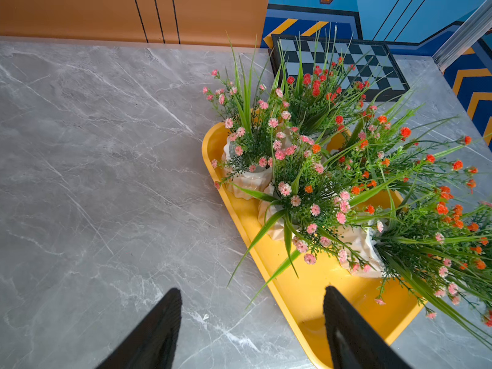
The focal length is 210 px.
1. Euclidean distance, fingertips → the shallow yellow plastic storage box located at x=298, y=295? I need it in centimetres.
25.6 centimetres
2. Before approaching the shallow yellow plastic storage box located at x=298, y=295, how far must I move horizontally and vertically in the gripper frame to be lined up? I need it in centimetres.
right 6.8 centimetres and down 19.9 centimetres
